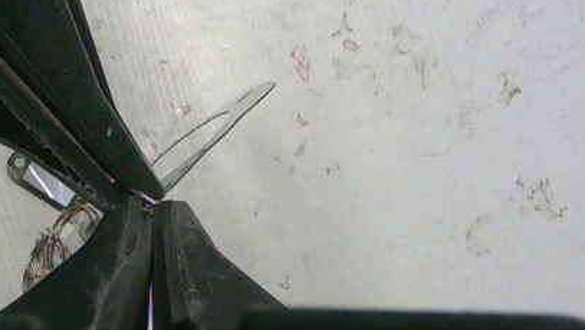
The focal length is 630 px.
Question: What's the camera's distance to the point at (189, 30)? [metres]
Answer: 0.355

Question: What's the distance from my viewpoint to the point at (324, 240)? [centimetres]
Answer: 38.1

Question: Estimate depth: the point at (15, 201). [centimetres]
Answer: 32.6

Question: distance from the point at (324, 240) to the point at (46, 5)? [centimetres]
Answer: 28.2

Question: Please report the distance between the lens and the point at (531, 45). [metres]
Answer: 0.424

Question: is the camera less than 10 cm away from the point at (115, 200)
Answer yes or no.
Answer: no

